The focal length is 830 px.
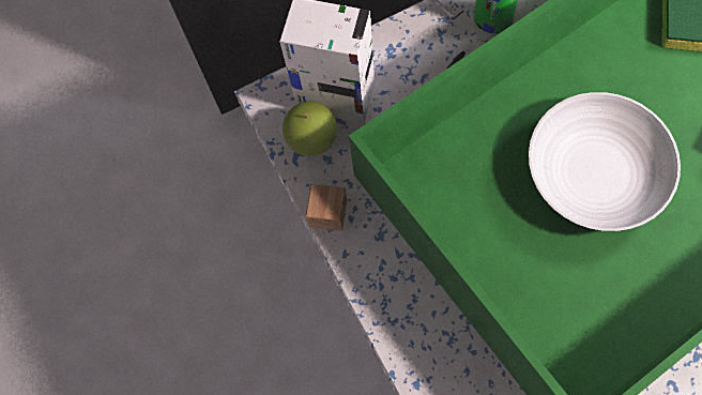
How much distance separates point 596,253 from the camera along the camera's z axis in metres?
0.984

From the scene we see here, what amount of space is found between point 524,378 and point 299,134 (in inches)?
15.12

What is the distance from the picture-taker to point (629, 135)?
102.0 centimetres

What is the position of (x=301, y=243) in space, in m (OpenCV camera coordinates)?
(-0.104, 0.096, 1.748)

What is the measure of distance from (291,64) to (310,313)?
833 millimetres

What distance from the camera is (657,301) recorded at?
3.149ft

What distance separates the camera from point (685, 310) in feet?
3.130

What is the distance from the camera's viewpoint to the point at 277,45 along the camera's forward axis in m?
1.727

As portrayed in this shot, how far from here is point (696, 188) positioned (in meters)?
1.004

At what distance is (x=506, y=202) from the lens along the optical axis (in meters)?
1.012

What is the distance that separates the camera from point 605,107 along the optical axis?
101.9 centimetres

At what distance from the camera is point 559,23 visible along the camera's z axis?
103.0 centimetres

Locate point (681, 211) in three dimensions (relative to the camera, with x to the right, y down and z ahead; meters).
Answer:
(0.401, 0.017, 0.996)

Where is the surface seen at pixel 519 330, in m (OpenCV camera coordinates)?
(0.195, 0.154, 0.958)

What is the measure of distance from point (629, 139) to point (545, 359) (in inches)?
11.64

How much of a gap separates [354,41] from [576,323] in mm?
412
